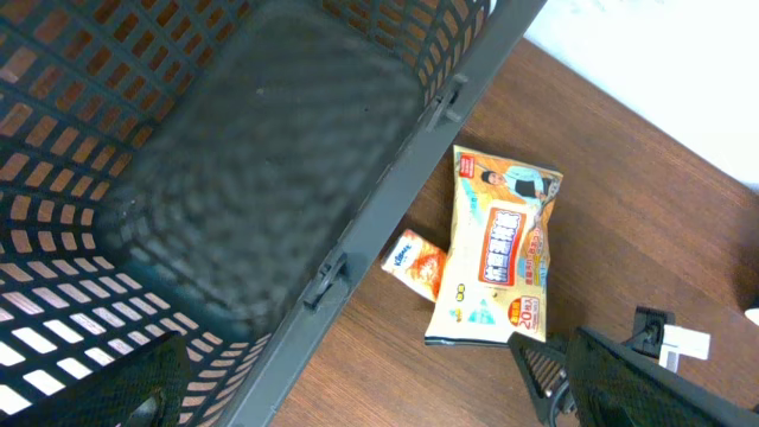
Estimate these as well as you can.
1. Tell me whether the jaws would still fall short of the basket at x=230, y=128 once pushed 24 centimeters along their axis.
yes
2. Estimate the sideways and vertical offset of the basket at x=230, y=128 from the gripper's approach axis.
left 16.9 centimeters and down 3.2 centimeters
